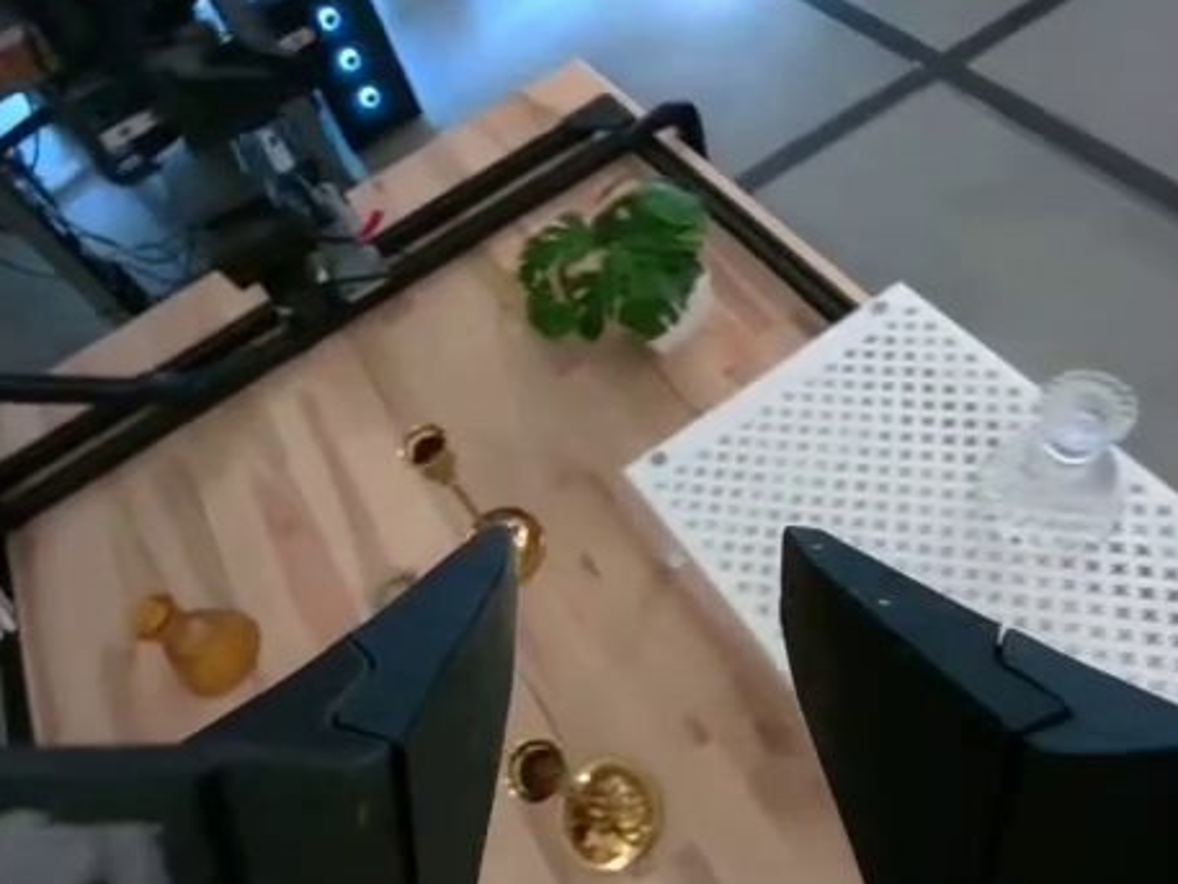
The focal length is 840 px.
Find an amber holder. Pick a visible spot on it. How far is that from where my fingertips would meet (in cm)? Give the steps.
Where the fingertips would meet: at (667, 569), depth ≈ 10.9 cm
Amber holder: at (207, 645), depth ≈ 62.7 cm
Ahead = object depth - fingertip depth = 62.7 - 10.9 = 51.8 cm
Right of the fingertips ≈ -29.5 cm
Down from the fingertips ≈ 14.6 cm
Total distance = √(ahead² + right² + down²) = √(51.8² + (-29.5)² + 14.6²) = 61.4 cm
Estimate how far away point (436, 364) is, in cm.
77.2
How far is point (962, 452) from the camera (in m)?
0.461
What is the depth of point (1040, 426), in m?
0.393
